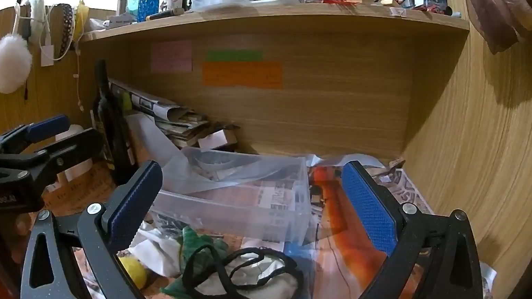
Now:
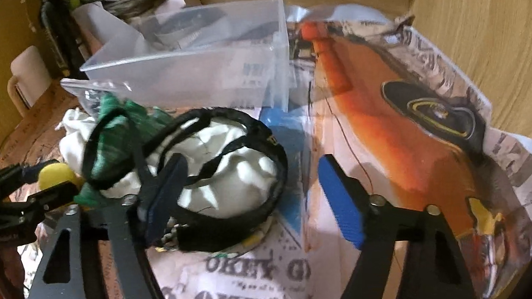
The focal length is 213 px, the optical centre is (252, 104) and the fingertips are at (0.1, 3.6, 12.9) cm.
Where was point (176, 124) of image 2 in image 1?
[237, 253]
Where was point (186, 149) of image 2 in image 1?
[245, 269]
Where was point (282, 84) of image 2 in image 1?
[301, 228]
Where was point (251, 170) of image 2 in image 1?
[285, 282]
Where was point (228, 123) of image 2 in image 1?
[272, 257]
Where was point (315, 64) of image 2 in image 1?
[322, 209]
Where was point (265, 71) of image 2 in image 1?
[286, 212]
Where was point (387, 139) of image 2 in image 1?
[365, 265]
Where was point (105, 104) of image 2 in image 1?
[188, 235]
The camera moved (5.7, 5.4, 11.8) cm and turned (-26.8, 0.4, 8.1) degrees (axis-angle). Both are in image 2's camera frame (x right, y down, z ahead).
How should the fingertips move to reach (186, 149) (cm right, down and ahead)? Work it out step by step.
In image 1: (245, 269)
Lens distortion: too large to triangulate
Depth ≈ 14.0 cm
Right of the camera ≈ -4.5 cm
Down from the camera ≈ 3.1 cm
Offset = (right, down, depth) − fingertips = (-4.5, 3.1, 14.0) − (0.1, 3.6, 12.9) = (-4.6, -0.5, 1.1) cm
Between the fingers? maybe
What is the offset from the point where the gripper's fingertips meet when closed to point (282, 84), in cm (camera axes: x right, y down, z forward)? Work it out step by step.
In image 1: (301, 228)
Lens distortion: too large to triangulate
Depth ≈ 20.0 cm
Right of the camera = (x − centre x) × depth ÷ focal length = (282 − 252) × 20.0 ÷ 213 = 2.8 cm
Down from the camera = (y − centre y) × depth ÷ focal length = (84 − 104) × 20.0 ÷ 213 = -1.9 cm
Offset = (right, down, depth) − fingertips = (2.8, -1.9, 20.0) − (0.1, 3.6, 12.9) = (2.7, -5.5, 7.1) cm
Between the fingers? no
